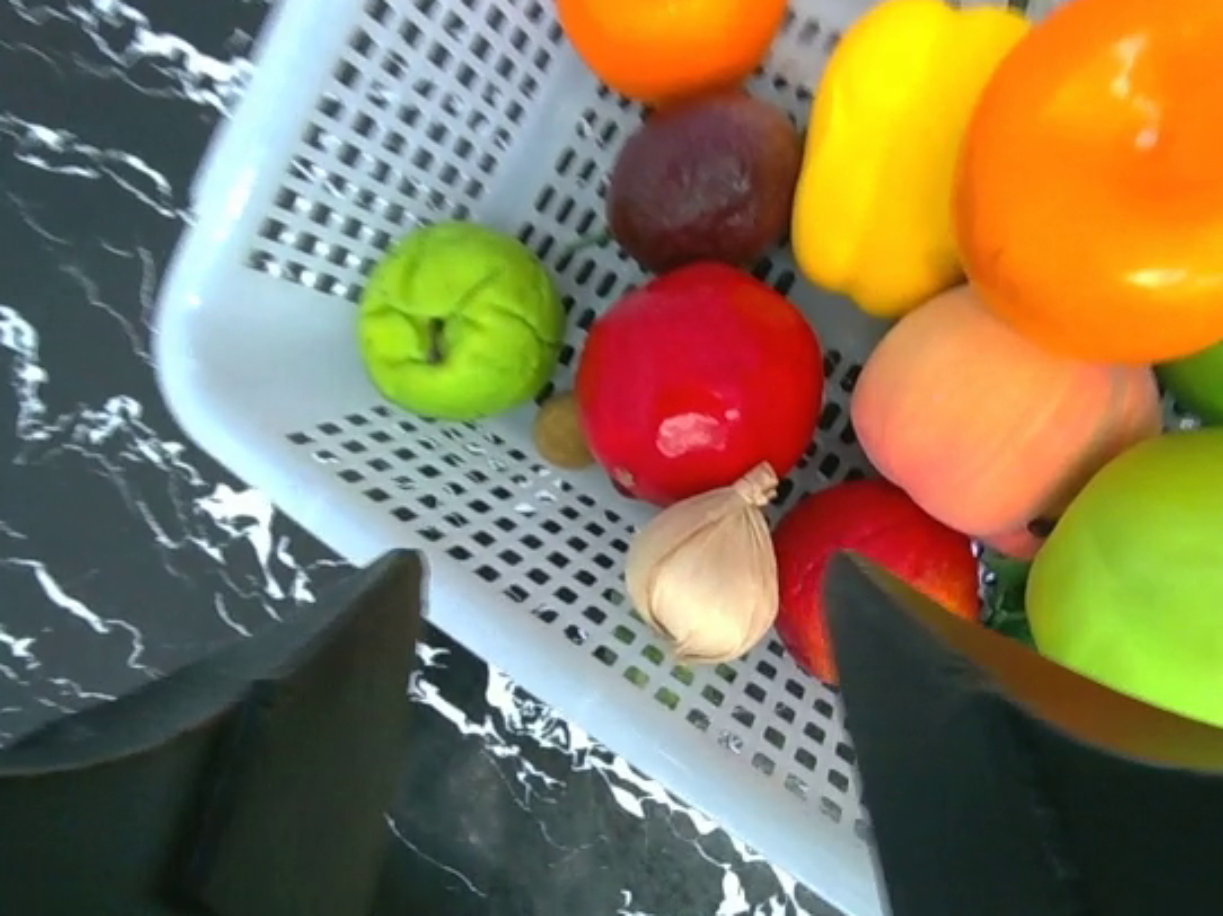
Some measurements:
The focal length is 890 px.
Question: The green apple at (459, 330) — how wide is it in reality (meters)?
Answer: About 0.065 meters.

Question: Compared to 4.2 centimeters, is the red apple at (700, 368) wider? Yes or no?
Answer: Yes.

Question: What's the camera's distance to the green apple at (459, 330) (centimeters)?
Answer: About 27.3 centimeters.

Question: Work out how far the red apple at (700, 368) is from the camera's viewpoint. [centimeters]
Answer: About 25.1 centimeters.

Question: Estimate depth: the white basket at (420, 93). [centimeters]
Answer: About 27.8 centimeters.

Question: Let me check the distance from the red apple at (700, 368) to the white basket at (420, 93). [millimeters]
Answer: About 128 millimeters.

